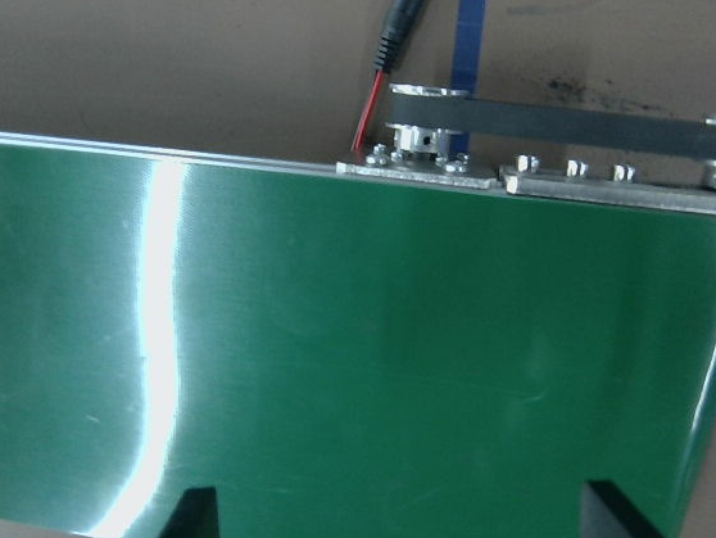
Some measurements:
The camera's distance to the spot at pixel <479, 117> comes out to 190 mm.
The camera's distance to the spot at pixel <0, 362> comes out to 216 mm.
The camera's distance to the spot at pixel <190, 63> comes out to 248 mm.
